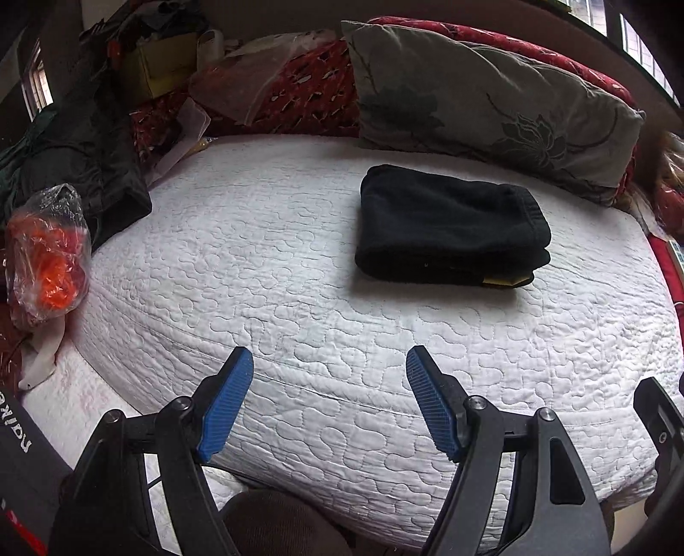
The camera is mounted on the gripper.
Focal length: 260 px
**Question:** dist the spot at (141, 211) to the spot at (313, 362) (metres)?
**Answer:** 0.448m.

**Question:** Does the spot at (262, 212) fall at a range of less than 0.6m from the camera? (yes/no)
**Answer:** Yes.

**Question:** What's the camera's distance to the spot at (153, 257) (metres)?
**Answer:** 0.306m.

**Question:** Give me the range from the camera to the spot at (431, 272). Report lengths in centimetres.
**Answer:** 23.5cm.

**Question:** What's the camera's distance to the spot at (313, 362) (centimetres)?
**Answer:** 21.4cm.

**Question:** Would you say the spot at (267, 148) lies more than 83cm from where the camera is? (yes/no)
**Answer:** No.

